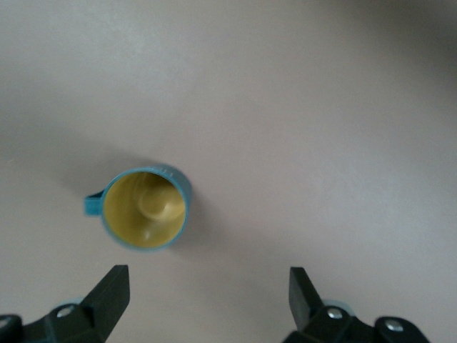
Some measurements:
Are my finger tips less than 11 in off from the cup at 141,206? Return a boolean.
true
